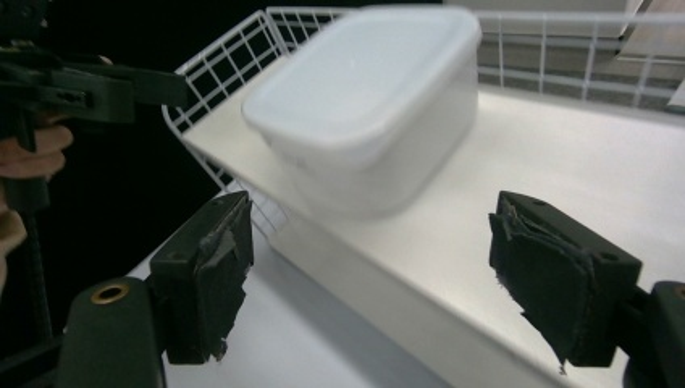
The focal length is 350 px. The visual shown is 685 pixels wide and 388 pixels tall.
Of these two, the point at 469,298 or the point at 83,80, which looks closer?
the point at 469,298

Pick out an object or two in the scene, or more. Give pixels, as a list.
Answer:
- container (372, 104)

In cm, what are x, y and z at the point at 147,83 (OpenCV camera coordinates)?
(-13.3, -7.6, 24.0)

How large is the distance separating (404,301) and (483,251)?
0.673 ft

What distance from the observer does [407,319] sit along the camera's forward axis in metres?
0.351

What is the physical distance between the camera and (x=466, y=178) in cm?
21.0

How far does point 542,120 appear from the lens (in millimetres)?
219

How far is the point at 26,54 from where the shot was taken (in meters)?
0.217

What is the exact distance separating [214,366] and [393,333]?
0.216 metres

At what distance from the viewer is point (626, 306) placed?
0.064 metres

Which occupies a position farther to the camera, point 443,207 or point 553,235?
point 443,207

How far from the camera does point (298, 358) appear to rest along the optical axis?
0.378 m

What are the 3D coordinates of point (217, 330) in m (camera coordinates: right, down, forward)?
(-0.027, 0.029, 0.075)

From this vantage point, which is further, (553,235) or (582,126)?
(582,126)

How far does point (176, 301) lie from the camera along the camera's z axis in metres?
0.068

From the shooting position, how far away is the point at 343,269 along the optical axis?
414 millimetres

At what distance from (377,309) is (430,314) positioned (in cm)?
5.5

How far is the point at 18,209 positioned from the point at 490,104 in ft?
1.110
